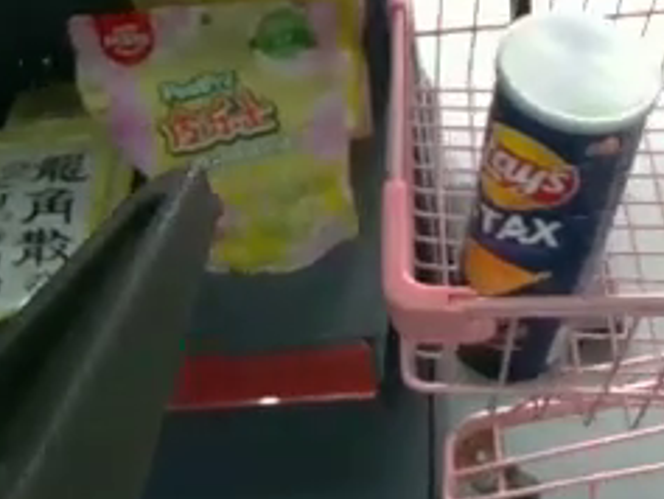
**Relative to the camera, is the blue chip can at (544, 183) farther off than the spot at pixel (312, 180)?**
no

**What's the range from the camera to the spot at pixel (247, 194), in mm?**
658 millimetres

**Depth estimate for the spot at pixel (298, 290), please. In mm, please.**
697 millimetres

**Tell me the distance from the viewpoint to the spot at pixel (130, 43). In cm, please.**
62.3 centimetres

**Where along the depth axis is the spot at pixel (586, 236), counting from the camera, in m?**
0.408 metres

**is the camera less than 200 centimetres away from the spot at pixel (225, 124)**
yes

